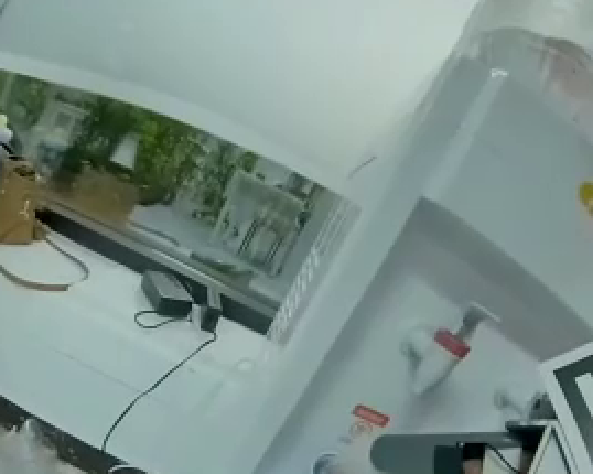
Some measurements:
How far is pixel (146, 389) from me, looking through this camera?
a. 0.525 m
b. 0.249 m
a.
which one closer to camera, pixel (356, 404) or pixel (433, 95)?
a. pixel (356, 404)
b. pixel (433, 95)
b.
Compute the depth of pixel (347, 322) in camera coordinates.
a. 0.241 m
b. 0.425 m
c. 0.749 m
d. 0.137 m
a.
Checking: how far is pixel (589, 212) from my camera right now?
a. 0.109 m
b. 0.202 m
b.
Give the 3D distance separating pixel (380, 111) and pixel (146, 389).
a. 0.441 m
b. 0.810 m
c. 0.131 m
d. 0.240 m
b.
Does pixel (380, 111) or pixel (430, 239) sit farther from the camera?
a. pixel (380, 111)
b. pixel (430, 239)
a.
